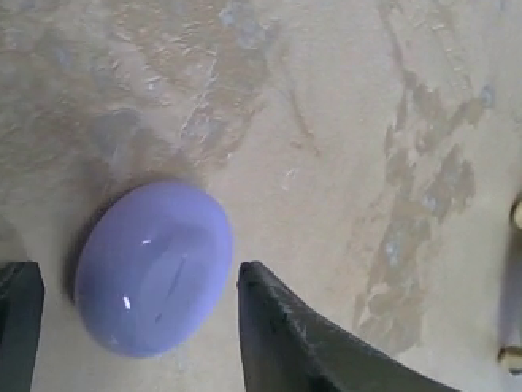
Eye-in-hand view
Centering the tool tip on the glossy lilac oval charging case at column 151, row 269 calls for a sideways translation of 0.4 cm to the right.
